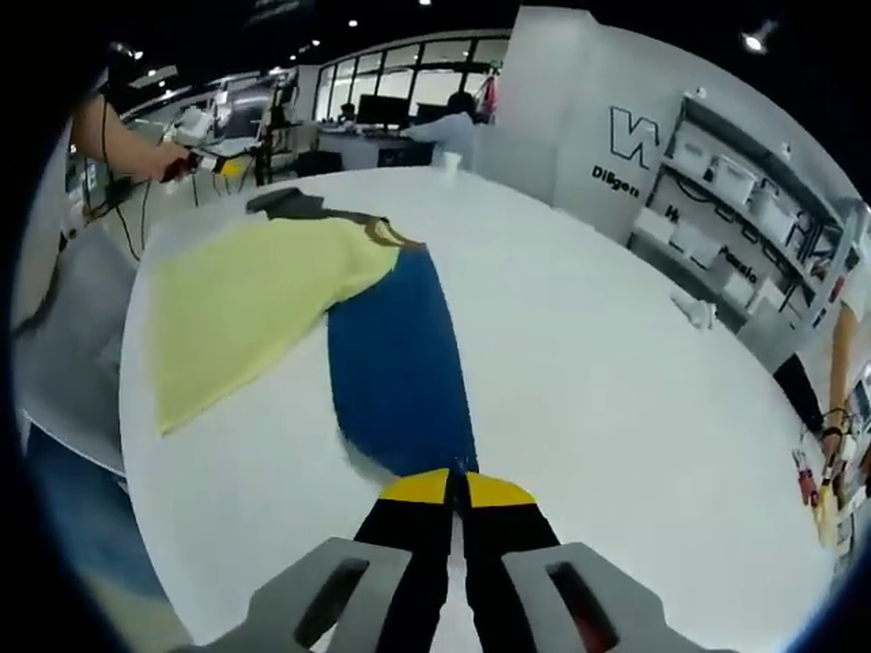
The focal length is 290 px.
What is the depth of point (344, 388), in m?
0.230
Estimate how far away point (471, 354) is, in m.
0.300
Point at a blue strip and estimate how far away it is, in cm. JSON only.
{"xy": [400, 404], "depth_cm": 22.9}
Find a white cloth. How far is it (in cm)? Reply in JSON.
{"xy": [452, 132], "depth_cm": 172.9}
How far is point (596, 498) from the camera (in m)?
0.201
